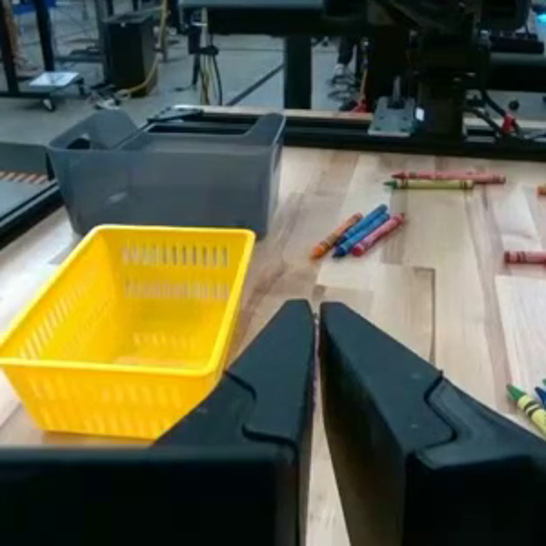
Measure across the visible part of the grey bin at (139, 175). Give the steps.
Physical span ≈ 18.8 cm
Edges: (55, 173), (277, 175)
Span in the image = √((277 - 55)² + (175 - 173)²) = 222 px
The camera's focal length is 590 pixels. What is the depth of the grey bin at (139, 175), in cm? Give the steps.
Distance from the camera = focal length × physical span / span in the image = 590 × 18.8 / 222 = 50.0 cm
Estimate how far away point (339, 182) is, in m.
0.631
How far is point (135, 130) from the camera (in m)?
0.636
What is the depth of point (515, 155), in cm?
68.3
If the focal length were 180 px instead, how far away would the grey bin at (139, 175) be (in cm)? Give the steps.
Distance from the camera = focal length × physical span / span in the image = 180 × 18.8 / 222 = 15.2 cm
